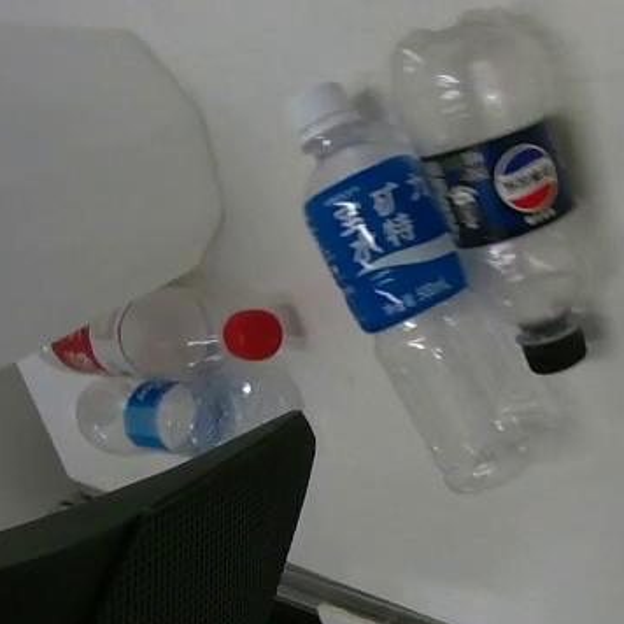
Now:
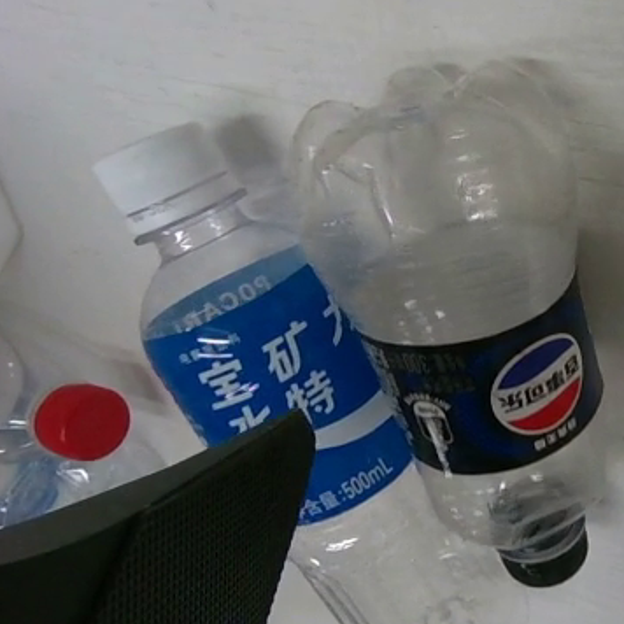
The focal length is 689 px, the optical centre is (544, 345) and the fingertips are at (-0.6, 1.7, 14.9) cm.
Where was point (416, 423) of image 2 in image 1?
[458, 212]
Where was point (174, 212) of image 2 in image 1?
[324, 127]
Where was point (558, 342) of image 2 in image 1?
[534, 151]
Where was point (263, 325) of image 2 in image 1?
[372, 183]
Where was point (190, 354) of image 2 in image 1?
[330, 202]
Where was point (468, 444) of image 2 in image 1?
[488, 219]
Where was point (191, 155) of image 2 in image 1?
[334, 96]
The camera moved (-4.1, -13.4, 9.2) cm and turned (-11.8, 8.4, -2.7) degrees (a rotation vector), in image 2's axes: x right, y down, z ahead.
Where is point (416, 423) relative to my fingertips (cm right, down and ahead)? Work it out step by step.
Same point in image 1: (458, 212)
Lens distortion: small
Corrected for the turn = (458, 212) rotated by (11.8, -8.4, 2.7) degrees = (354, 43)
Parallax in y = 43 − 423 = -380 px
Pixels from centre = 43 − 345 = -302 px
Depth = (focal length × move down − pixels from centre × move ahead) / parallax = (689 × (-13.4) − (-302) × 9.2) / (-380) = (-9232.6 − (-2778.4)) / (-380) = -6454.2 / (-380) = 17.0 cm
Right of the camera = (x − centre x) × depth / focal length = (416 − 544) × 17.0 / 689 = -3.2 cm
Down from the camera = (y − centre y) × depth / focal length = (423 − 345) × 17.0 / 689 = 1.9 cm
Offset = (right, down, depth) − fingertips = (-3.2, 1.9, 17.0) − (-0.6, 1.7, 14.9) = (-2.6, 0.2, 2.1) cm
Would the fingertips close on that exact spot? maybe
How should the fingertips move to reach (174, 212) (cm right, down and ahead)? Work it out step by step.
Same point in image 1: (324, 127)
Lens distortion: small
Corrected for the turn = (324, 127) rotated by (11.8, -8.4, 2.7) degrees = (193, -78)
Parallax in y = -78 − 212 = -290 px
Pixels from centre = -78 − 345 = -423 px
Depth = (focal length × move down − pixels from centre × move ahead) / parallax = (689 × (-13.4) − (-423) × 9.2) / (-290) = (-9232.6 − (-3891.6)) / (-290) = -5341 / (-290) = 18.4 cm
Right of the camera = (x − centre x) × depth / focal length = (174 − 544) × 18.4 / 689 = -9.9 cm
Down from the camera = (y − centre y) × depth / focal length = (212 − 345) × 18.4 / 689 = -3.6 cm
Offset = (right, down, depth) − fingertips = (-9.9, -3.6, 18.4) − (-0.6, 1.7, 14.9) = (-9.3, -5.3, 3.5) cm
Would the fingertips close on that exact spot? no
